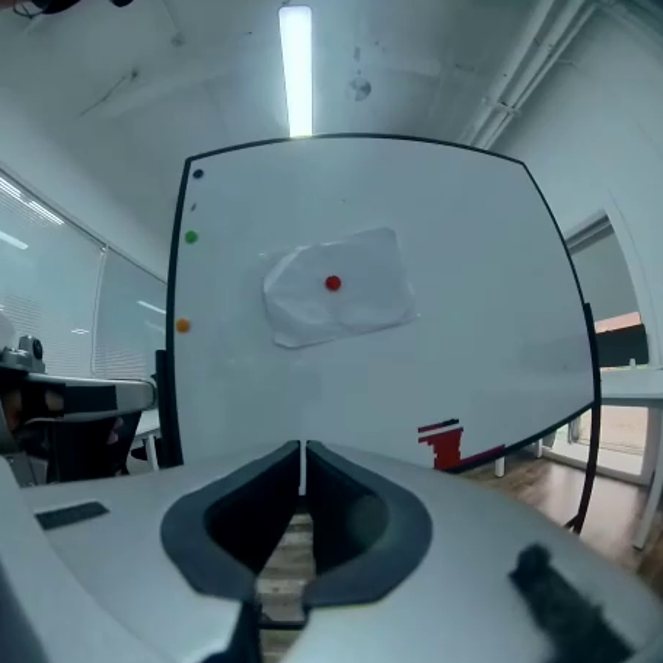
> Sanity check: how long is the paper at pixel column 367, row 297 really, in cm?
That's around 29.6 centimeters.
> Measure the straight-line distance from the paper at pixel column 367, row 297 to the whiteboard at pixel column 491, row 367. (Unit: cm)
Around 31.9 centimeters, point to point.
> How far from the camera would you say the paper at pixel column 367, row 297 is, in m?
About 0.423 meters from the camera.
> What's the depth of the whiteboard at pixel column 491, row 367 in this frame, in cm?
Its depth is about 39.0 centimeters.
